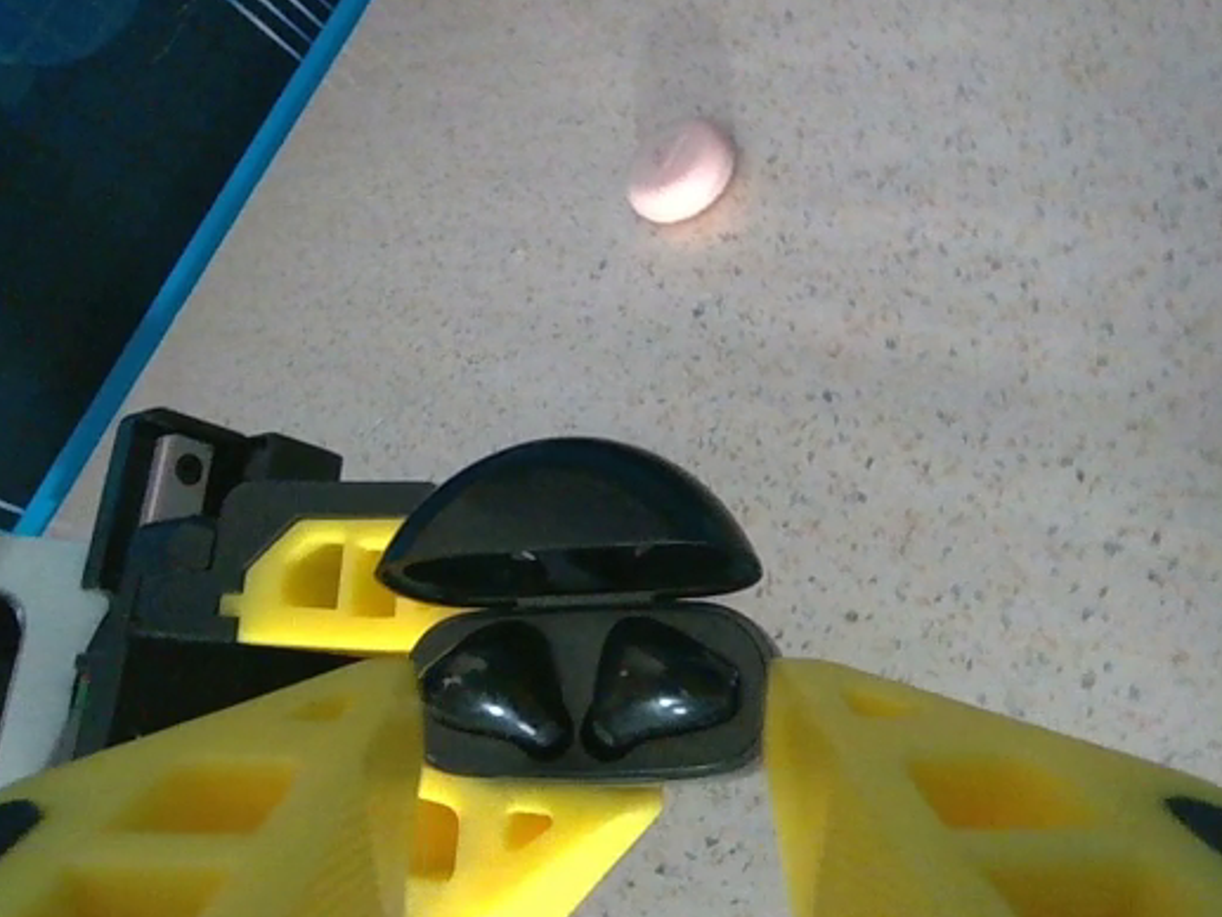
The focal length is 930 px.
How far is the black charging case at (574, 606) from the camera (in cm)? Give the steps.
Physical size ≈ 4.0 cm
Endpoints: (546, 440), (604, 780)
Size in pixels = √((604 - 546)² + (780 - 440)²) = 345 px
Distance = focal length · physical size / size in pixels = 930 · 4.0 / 345 = 10.8 cm
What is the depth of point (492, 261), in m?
0.46
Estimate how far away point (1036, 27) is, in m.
0.33
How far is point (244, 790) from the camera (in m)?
0.07
